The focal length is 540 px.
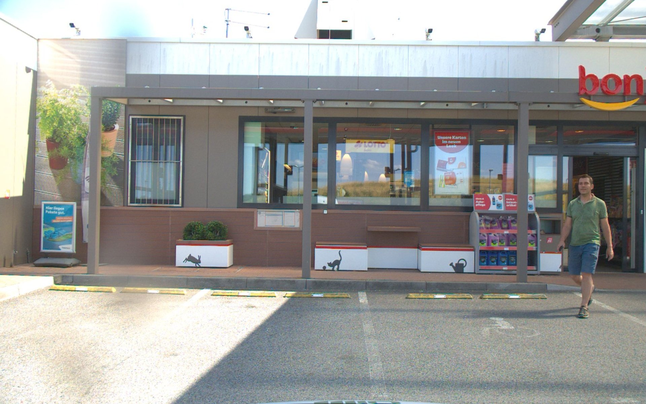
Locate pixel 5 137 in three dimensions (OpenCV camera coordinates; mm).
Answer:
(-5898, -1068, 9943)

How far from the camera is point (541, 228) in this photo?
418 inches

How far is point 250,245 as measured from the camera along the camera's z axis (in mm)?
10795

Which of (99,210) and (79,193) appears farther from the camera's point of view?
(79,193)

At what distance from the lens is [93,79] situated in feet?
35.8

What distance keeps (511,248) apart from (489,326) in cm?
401

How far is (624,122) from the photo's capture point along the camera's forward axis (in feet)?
35.2

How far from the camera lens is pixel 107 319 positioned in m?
6.77

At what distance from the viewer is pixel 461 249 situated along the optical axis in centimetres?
1029

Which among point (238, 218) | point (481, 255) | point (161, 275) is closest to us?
point (161, 275)

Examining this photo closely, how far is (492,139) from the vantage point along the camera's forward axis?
15.0 metres

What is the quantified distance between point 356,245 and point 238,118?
339 cm

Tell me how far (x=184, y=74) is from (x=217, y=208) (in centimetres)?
266

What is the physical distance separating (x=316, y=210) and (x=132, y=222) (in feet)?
12.1

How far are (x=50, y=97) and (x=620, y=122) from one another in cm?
1138

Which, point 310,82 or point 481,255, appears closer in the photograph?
point 481,255

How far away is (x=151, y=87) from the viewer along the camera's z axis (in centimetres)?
1094

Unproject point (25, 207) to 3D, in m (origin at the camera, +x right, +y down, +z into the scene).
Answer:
(-5.91, 0.16, 10.61)

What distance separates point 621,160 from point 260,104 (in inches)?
351

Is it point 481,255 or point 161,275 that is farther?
point 481,255

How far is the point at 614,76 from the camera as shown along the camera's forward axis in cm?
1083

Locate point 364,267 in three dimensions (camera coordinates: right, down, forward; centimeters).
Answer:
(68, 123, 1027)

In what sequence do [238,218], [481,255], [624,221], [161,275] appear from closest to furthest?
[161,275]
[481,255]
[238,218]
[624,221]
